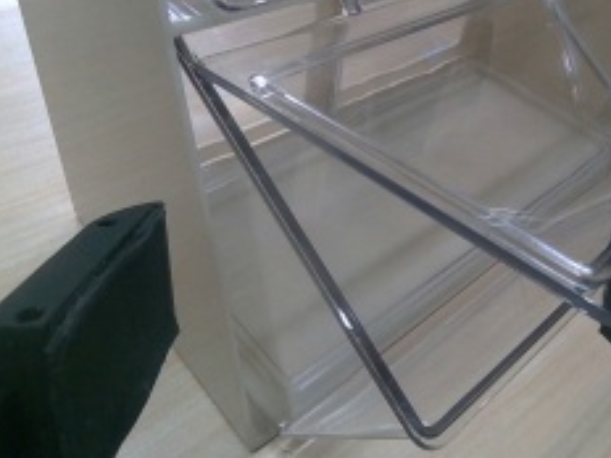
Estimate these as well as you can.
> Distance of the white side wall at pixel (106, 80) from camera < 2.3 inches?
No.
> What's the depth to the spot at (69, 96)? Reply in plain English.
Depth: 6.7 inches.
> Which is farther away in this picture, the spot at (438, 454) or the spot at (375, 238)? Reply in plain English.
It's the spot at (375, 238).
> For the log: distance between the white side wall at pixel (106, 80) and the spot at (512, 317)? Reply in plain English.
It comes to 6.8 inches.
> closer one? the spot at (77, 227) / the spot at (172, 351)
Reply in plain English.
That's the spot at (172, 351).
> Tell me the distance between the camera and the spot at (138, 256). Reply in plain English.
About 3.4 inches from the camera.
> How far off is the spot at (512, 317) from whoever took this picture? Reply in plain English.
Around 8.9 inches.
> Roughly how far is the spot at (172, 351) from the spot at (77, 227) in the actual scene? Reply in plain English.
About 2.8 inches, straight-line.
